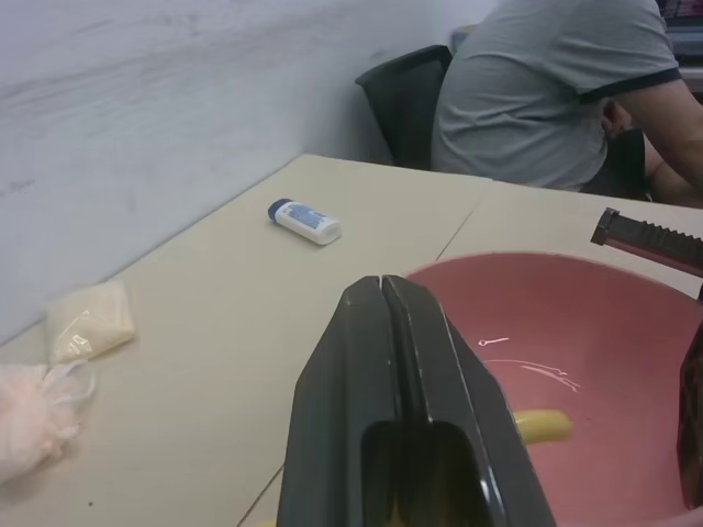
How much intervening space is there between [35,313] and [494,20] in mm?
863

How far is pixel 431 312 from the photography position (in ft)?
0.244

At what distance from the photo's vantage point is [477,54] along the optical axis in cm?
81.2

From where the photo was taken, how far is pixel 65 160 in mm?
494

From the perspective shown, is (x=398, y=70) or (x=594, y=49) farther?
(x=398, y=70)

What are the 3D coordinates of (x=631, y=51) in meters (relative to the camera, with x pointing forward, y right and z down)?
(0.704, 0.460, -0.353)

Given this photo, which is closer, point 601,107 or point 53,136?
point 53,136

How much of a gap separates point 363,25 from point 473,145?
322 mm

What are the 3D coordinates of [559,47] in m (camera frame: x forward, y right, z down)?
(0.733, 0.356, -0.372)

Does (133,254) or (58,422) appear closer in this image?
(58,422)

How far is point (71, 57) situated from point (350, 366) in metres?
0.568

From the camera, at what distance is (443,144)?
90.4 centimetres

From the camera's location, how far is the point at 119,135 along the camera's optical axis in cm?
53.6

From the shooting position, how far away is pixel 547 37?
735mm

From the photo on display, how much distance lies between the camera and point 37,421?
1.059 feet

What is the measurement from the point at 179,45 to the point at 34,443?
49.6cm

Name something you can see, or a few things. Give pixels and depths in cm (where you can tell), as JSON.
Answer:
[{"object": "seated person", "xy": [560, 88], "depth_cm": 77.2}, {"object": "pump spout", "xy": [544, 425]}]

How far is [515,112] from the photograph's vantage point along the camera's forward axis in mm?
805
